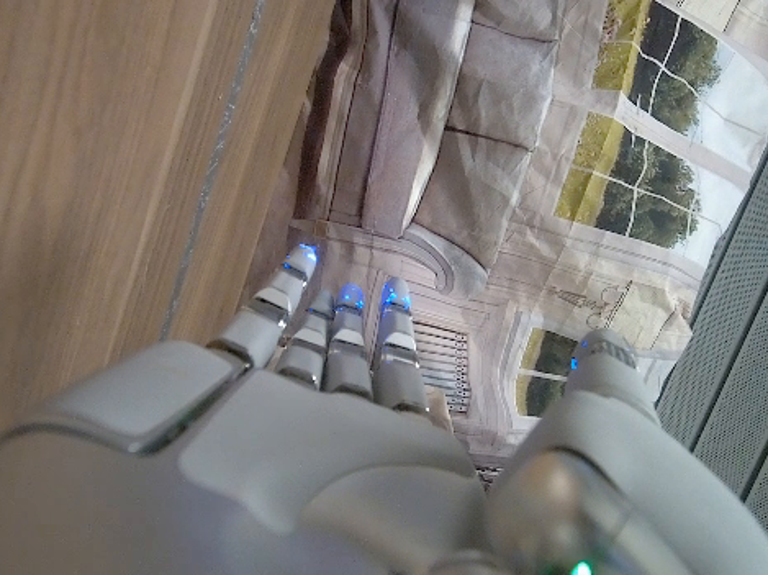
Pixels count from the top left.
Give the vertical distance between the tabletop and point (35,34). Its height is 0cm.
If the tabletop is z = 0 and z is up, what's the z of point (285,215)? Its height is 3cm.
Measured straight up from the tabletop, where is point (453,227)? It's 30cm up.
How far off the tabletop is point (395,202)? It's 19cm up.
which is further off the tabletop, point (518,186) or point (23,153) It's point (518,186).
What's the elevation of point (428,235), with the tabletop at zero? It's 27cm up.
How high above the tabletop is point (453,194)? Its height is 28cm.
